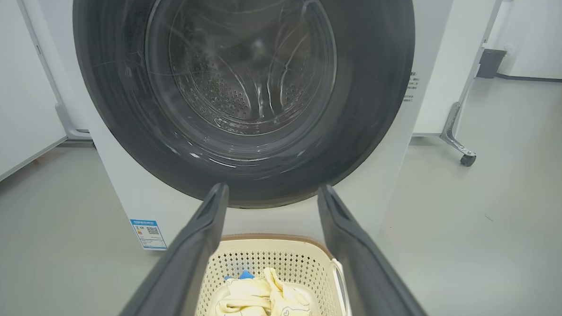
> What's the camera's distance to pixel (x=454, y=164)? A rough figure will do.
104cm
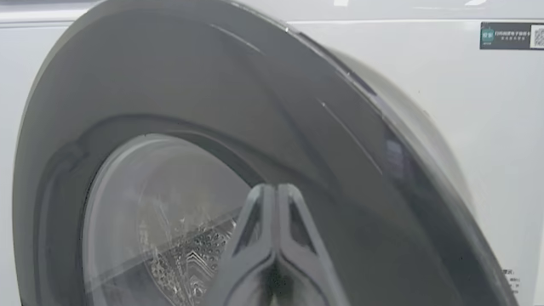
> What's the camera's distance to pixel (x=541, y=18)? A rough figure will do.
37cm
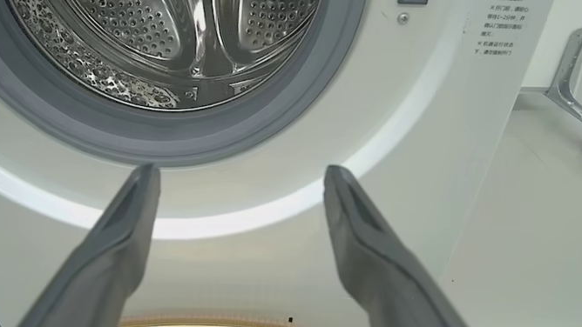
> What's the camera's distance to pixel (x=218, y=283)? A rough figure will do.
47cm
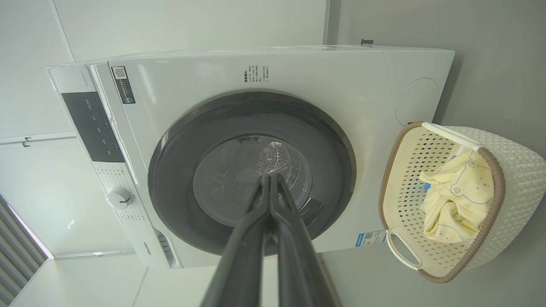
> What's the camera's distance to pixel (x=69, y=233)? A rough figure will do.
117cm
